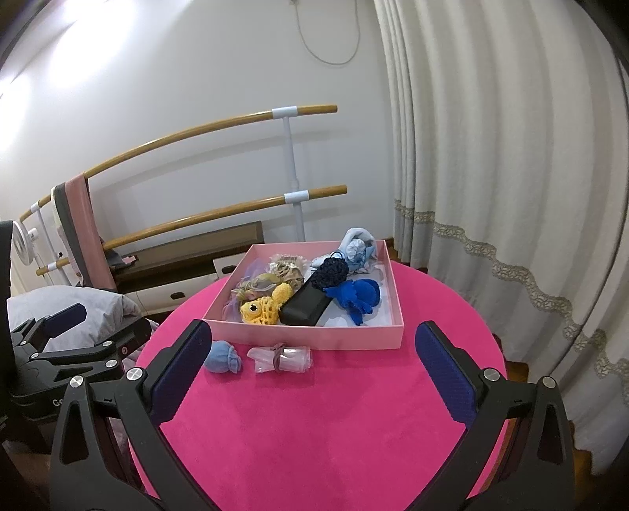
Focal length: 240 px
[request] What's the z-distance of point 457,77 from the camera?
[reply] 72.5 cm
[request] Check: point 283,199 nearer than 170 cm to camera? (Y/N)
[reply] Y
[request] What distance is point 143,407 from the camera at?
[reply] 4.8 cm
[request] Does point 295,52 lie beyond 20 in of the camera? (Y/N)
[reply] Y
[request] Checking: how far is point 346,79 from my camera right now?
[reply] 124.9 cm
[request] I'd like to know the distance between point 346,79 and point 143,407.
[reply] 169.1 cm
